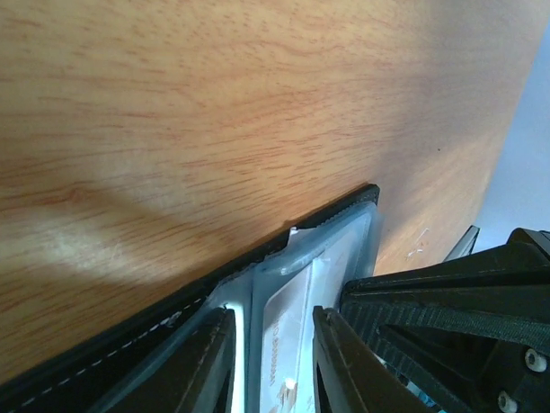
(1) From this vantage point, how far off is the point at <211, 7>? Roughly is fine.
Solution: 7 centimetres
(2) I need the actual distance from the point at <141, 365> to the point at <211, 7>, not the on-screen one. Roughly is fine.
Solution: 8 centimetres
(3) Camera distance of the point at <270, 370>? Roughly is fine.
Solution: 11 centimetres
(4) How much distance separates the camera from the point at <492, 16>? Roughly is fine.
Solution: 23 centimetres
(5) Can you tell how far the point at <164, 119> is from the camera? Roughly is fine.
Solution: 7 centimetres
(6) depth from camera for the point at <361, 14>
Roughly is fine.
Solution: 11 centimetres
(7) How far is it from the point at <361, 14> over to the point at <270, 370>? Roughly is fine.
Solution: 11 centimetres
